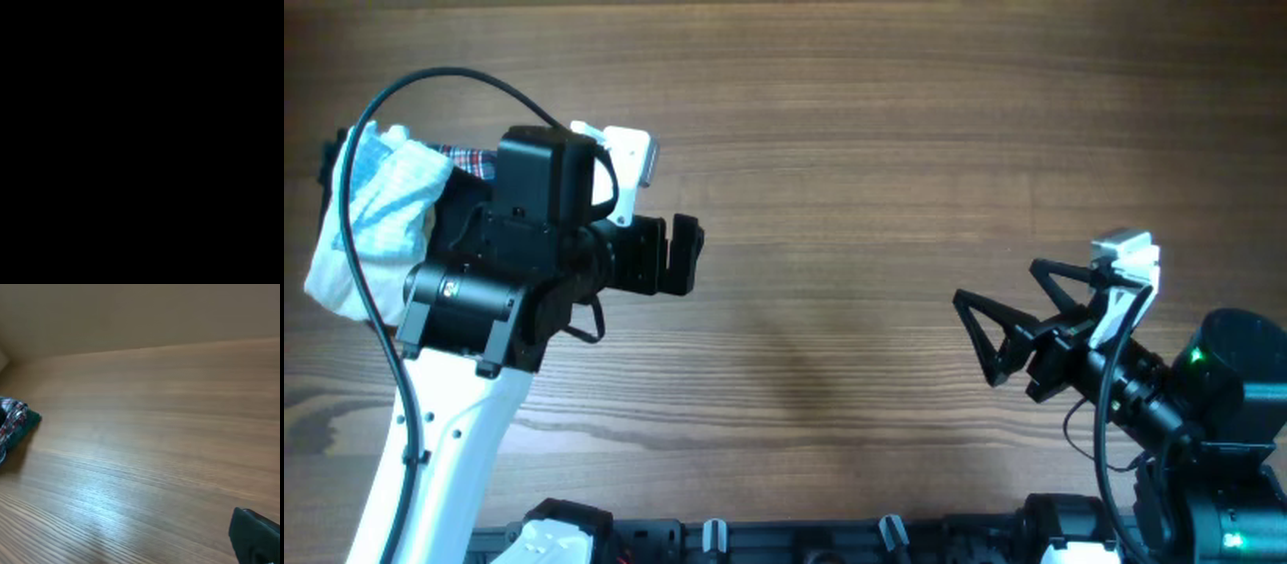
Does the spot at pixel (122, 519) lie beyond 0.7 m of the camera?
nope
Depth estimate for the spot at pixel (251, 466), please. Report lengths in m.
0.419 m
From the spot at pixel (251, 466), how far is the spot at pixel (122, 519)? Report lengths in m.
0.220 m
